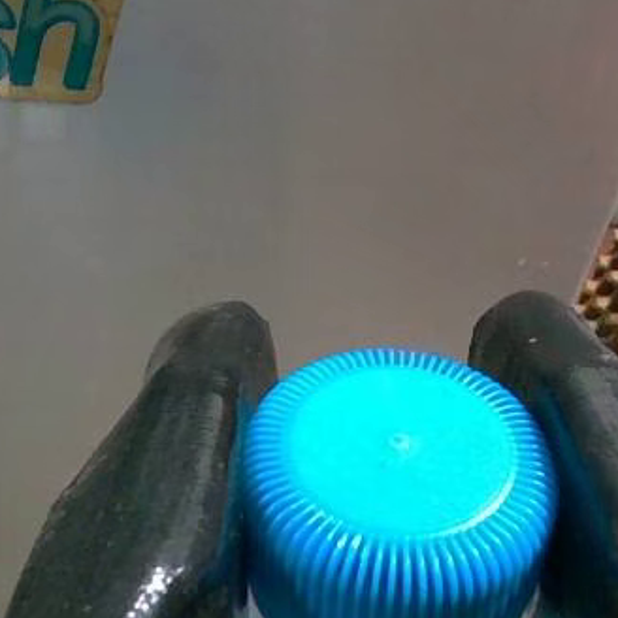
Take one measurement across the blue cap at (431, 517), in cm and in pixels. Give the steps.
Physical size ≈ 2.8 cm
Endpoints: (247, 517), (552, 517)
Size in pixels = 552 - 247 = 305 px
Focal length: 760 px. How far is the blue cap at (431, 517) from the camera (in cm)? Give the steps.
Depth = focal length · physical size / size in pixels = 760 · 2.8 / 305 = 7.0 cm
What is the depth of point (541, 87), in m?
0.301
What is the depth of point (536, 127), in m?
0.311
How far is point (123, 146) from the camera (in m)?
0.254
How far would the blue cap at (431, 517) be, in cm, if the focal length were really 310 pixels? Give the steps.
Depth = focal length · physical size / size in pixels = 310 · 2.8 / 305 = 2.8 cm
